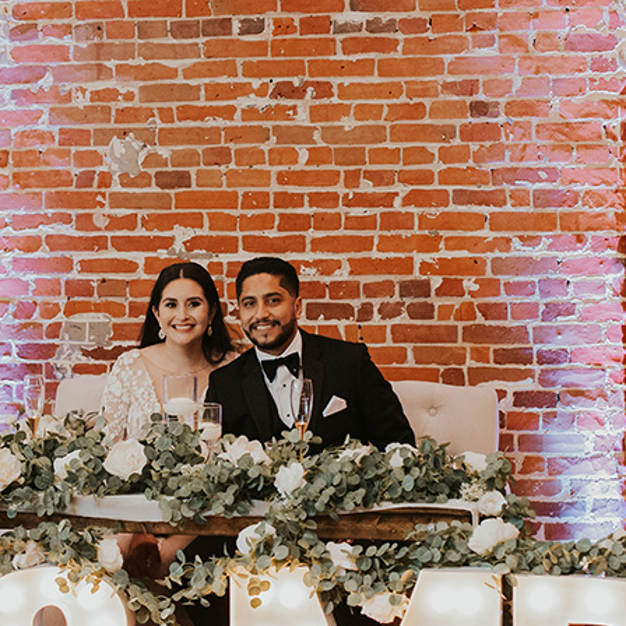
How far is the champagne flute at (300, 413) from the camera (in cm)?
229.3
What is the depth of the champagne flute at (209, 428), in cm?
222.3
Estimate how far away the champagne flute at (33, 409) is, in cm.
247.7
